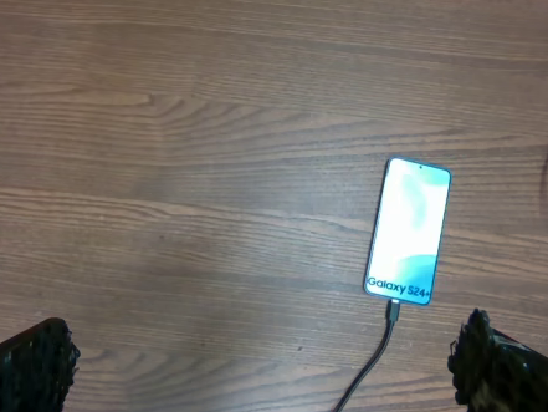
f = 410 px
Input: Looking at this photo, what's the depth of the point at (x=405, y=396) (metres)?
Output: 0.439 metres
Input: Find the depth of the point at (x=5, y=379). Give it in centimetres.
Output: 7.3 centimetres
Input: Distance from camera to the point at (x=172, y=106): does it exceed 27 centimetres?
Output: yes
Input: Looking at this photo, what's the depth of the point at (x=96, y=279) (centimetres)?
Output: 43.4 centimetres
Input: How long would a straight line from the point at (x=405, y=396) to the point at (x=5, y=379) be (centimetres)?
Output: 44.8 centimetres
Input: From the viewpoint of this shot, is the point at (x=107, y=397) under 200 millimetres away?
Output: no
